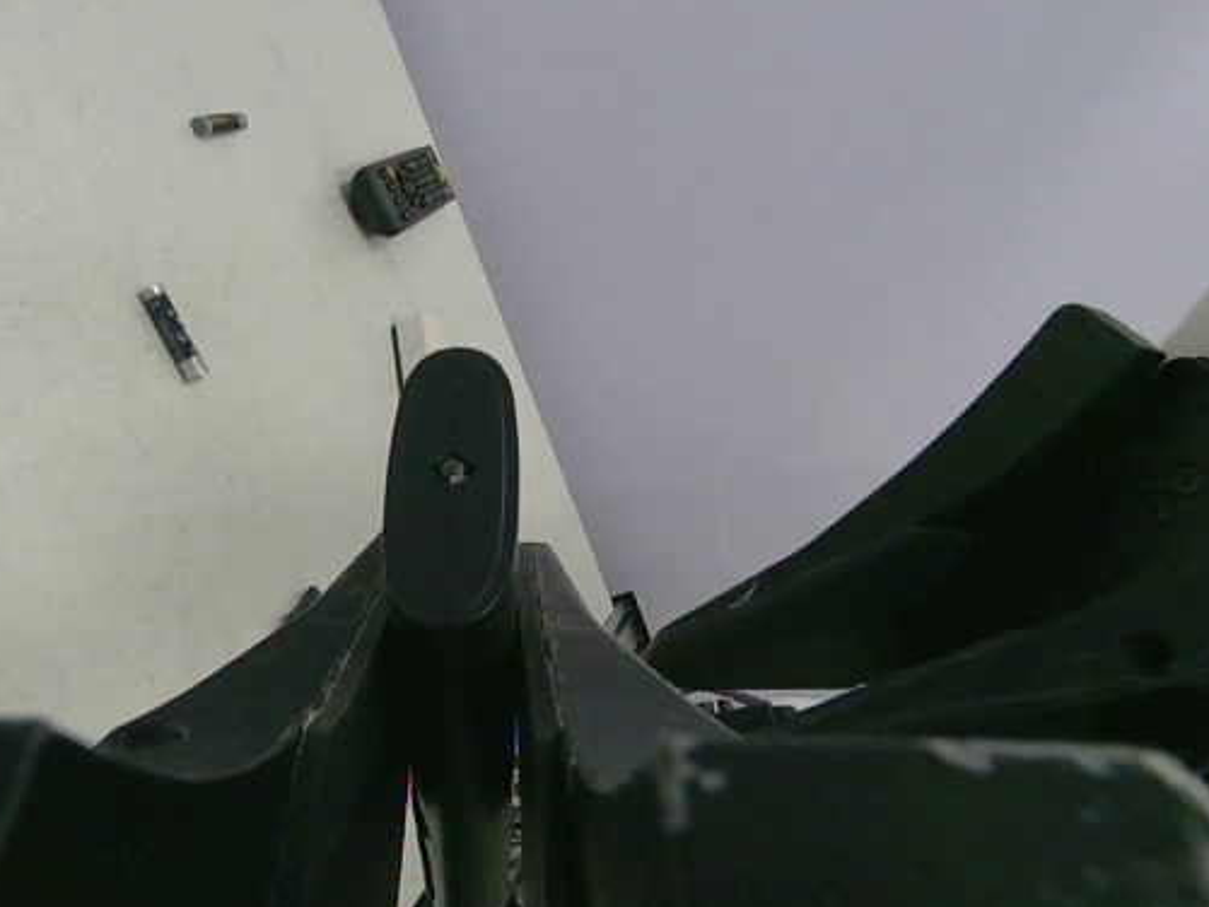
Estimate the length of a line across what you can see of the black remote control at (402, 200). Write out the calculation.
Physical span: about 4.6 cm
Opposite edges: (382, 160), (414, 225)
Span in pixels = sqrt((414 - 382)^2 + (225 - 160)^2) = 72 px
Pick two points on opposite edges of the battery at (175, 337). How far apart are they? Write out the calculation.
Physical span: about 4.2 cm
Opposite edges: (149, 289), (199, 380)
Span in pixels = sqrt((199 - 149)^2 + (380 - 289)^2) = 104 px
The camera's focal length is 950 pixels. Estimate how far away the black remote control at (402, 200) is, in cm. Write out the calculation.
Distance from the camera = focal length * physical span / span in pixels = 950 * 4.6 / 72 = 60.7 cm
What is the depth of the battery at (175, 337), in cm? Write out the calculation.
Distance from the camera = focal length * physical span / span in pixels = 950 * 4.2 / 104 = 38.4 cm
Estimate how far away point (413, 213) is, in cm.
64.3
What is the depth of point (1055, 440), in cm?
19.2
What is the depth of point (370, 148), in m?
0.670
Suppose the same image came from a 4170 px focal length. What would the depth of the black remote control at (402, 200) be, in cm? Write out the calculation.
Distance from the camera = focal length * physical span / span in pixels = 4170 * 4.6 / 72 = 266.4 cm
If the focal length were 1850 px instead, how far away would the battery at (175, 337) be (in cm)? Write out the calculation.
Distance from the camera = focal length * physical span / span in pixels = 1850 * 4.2 / 104 = 74.7 cm
